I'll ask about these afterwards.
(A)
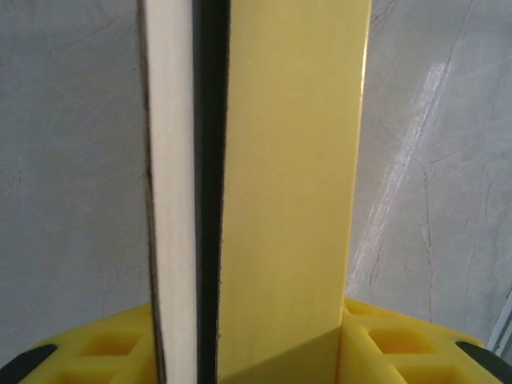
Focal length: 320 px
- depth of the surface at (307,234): 6 cm
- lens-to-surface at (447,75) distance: 19 cm
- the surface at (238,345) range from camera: 6 cm
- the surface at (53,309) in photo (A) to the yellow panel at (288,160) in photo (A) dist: 23 cm
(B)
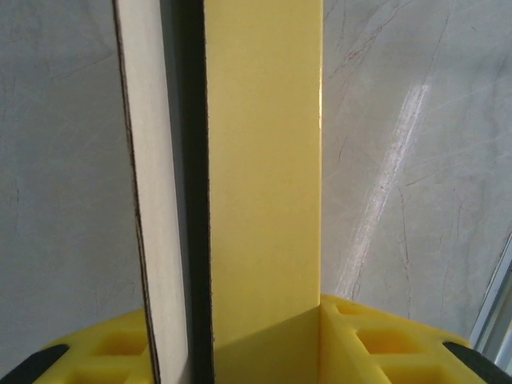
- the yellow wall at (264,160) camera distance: 7 cm
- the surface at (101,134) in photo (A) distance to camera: 20 cm
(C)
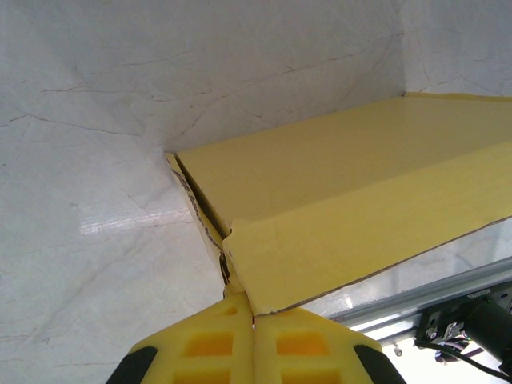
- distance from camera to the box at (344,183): 13 cm
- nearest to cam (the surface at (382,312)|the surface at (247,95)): The surface at (247,95)
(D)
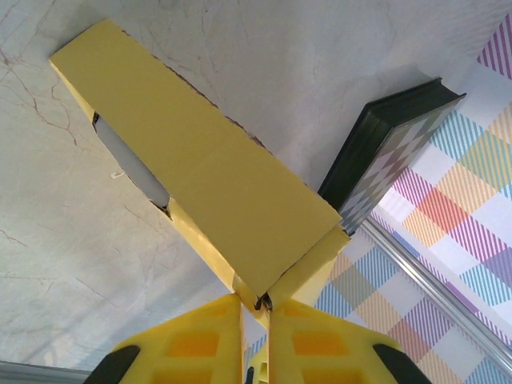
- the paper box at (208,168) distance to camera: 10 cm
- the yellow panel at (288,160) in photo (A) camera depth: 6 cm
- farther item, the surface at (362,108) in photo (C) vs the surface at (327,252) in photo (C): The surface at (362,108) in photo (C)
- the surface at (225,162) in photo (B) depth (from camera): 7 cm
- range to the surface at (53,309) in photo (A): 21 cm
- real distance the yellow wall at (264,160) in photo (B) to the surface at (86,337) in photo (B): 5 cm
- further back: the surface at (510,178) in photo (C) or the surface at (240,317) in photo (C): The surface at (510,178) in photo (C)
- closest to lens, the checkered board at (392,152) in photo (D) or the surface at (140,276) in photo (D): The surface at (140,276) in photo (D)
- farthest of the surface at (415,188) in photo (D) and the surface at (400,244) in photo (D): The surface at (400,244) in photo (D)
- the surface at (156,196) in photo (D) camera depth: 10 cm
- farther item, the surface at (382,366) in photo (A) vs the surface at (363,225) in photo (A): The surface at (363,225) in photo (A)
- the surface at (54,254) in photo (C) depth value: 21 cm
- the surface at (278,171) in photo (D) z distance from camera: 10 cm
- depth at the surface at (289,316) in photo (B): 7 cm
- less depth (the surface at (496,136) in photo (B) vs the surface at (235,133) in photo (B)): The surface at (235,133) in photo (B)
